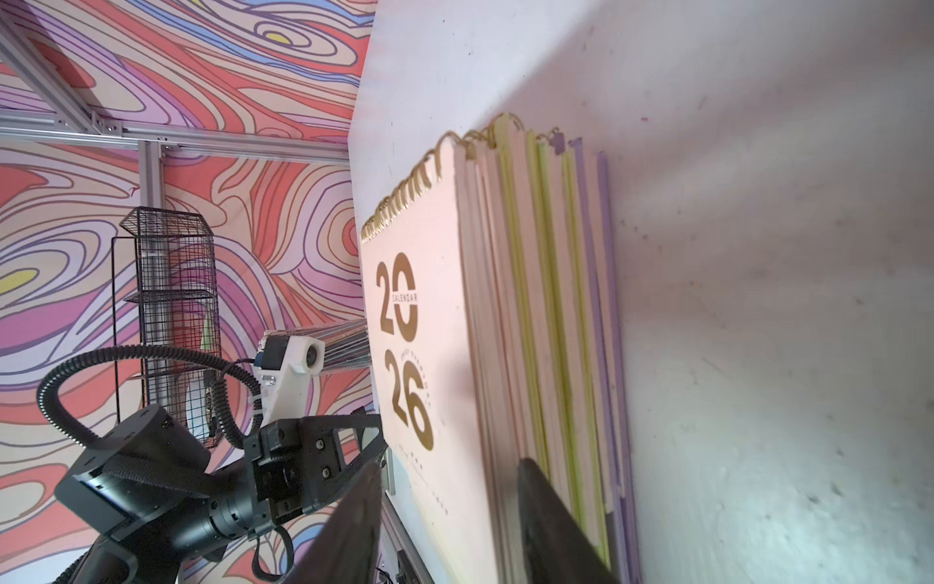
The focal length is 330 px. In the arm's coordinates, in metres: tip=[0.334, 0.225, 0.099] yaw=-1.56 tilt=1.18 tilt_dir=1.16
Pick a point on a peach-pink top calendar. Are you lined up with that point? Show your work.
Peach-pink top calendar: at (424, 404)
Going straight down, the gripper lands at: (655, 421)
Gap right in the image: about -0.050 m
Gap up in the image: about 0.000 m
Image right, in the arm's axes = (cos(yaw), sin(yaw)) = (cos(-1.56), sin(-1.56)) = (0.011, -1.000)
Image up, in the arm's axes = (-sin(yaw), cos(yaw)) = (1.000, 0.011)
Move = gap right * image right + gap up * image up = -0.050 * (0.011, -1.000) + 0.000 * (1.000, 0.011) = (-0.001, 0.050) m
New position = tip + move = (0.334, 0.225) + (-0.001, 0.050) = (0.333, 0.275) m
Length of the move = sqrt((-0.001)^2 + 0.050^2) = 0.050 m
Lined up (within 0.02 m)? 0.050 >= 0.02, so no
